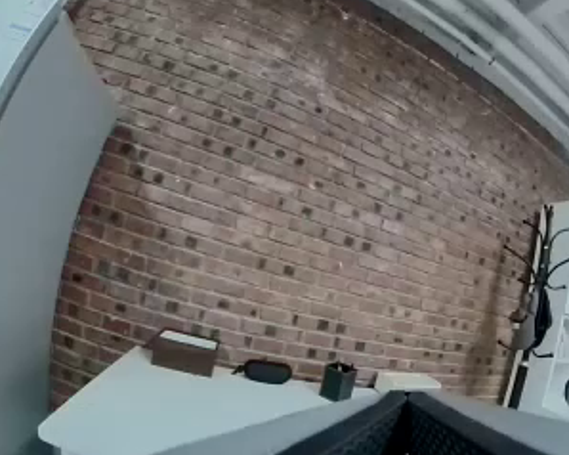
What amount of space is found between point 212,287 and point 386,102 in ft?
3.529

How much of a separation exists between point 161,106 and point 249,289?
0.747 metres

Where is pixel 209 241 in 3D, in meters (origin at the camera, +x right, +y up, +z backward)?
(-0.268, -0.049, -1.088)

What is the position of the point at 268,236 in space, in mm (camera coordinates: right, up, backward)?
(-60, -31, -1117)

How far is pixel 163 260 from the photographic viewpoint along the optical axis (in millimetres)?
1063

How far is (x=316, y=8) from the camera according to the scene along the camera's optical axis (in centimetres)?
123.9

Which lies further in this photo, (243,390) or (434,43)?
(434,43)

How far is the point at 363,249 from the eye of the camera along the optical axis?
3.814ft

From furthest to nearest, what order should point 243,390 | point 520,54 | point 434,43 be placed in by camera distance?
point 434,43, point 520,54, point 243,390

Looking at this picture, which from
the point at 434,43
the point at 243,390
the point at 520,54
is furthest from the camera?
the point at 434,43

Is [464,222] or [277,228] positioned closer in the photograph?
[277,228]

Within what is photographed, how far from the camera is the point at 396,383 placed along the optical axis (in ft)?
3.148

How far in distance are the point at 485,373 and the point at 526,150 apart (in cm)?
145.7

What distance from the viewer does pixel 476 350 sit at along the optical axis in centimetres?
119.2

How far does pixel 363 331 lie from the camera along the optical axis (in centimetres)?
112.7

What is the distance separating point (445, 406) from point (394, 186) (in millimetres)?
1235

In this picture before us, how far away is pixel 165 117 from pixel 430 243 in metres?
1.212

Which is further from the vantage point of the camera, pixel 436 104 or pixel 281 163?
pixel 436 104

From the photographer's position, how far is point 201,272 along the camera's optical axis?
1075mm

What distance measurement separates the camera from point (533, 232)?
133.4 centimetres

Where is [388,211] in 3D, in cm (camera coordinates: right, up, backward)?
(43.7, 7.6, -119.3)

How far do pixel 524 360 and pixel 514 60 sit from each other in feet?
5.232

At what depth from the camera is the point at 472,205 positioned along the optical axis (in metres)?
1.270
